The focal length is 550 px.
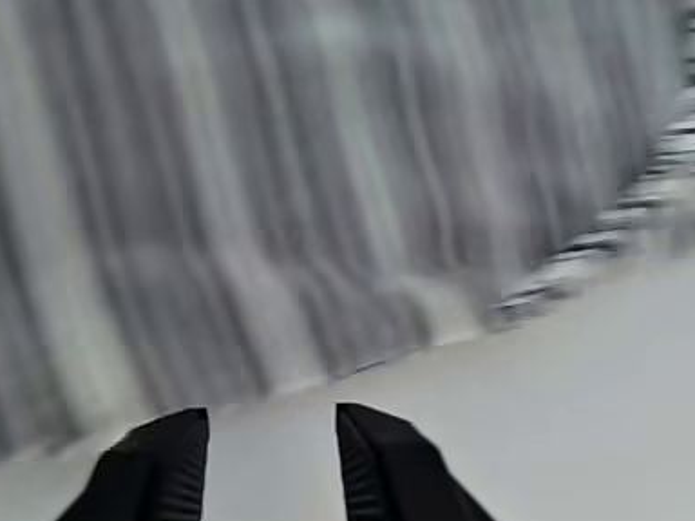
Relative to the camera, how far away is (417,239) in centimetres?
17.2

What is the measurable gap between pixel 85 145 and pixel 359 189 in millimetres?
77

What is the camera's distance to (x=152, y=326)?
0.476ft

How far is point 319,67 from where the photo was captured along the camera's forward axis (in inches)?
6.69

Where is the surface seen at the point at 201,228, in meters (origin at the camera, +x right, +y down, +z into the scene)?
(-0.041, -0.009, 0.155)

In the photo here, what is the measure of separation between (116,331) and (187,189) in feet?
0.146

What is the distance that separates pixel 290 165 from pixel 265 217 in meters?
0.017

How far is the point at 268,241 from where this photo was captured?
6.26 inches

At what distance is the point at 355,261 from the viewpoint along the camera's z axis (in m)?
0.165

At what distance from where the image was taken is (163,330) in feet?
0.477

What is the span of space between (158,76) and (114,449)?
4.69 inches

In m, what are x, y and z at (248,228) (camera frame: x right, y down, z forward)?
(-0.028, -0.009, 0.158)

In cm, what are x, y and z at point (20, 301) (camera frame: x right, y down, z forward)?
(-8.7, 1.0, 13.9)

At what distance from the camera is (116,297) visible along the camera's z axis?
0.145m

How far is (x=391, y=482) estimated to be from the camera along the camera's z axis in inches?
2.63

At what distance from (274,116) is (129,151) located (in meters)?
0.042

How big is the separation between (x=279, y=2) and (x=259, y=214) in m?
0.060

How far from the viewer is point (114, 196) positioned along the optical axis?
0.151 meters
